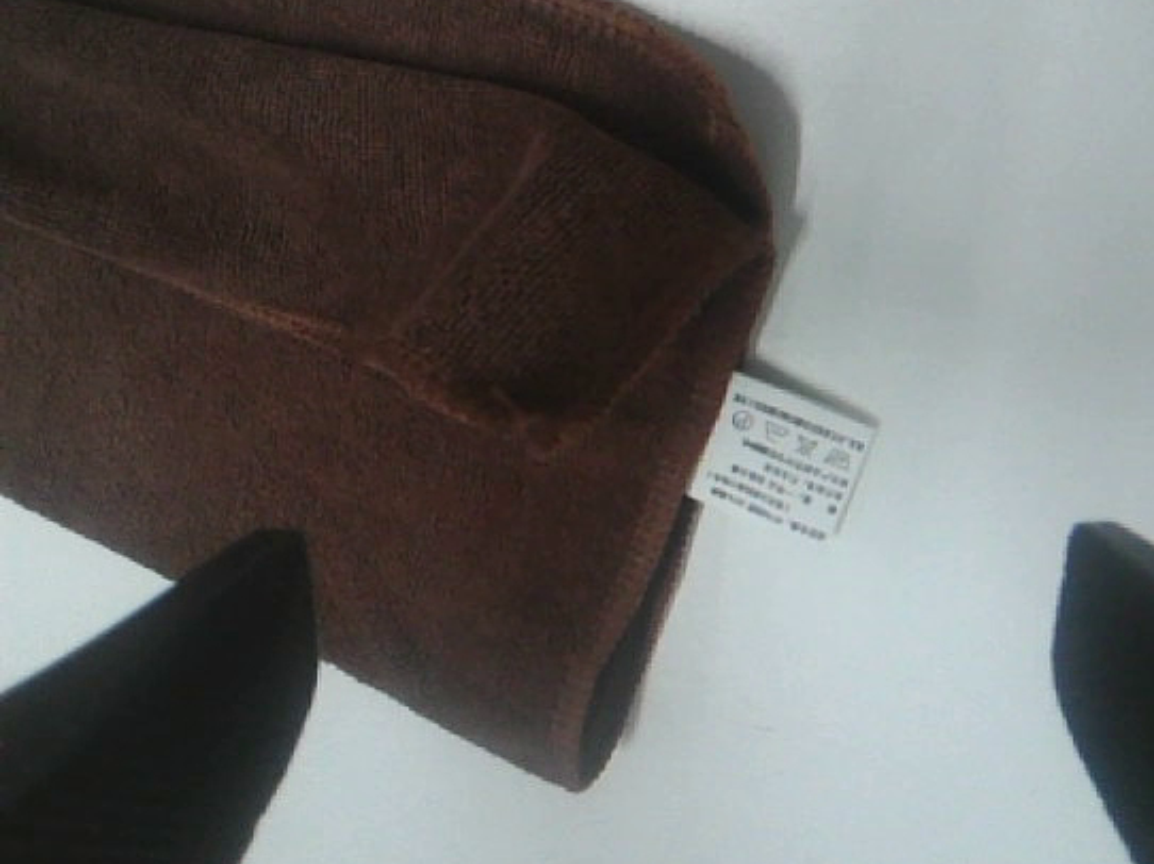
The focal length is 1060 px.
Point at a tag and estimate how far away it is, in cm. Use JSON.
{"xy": [782, 458], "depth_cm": 20.0}
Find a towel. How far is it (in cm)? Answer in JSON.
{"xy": [386, 226], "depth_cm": 20.4}
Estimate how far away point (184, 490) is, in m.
0.243
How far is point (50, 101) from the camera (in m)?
0.223
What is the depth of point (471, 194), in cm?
19.6
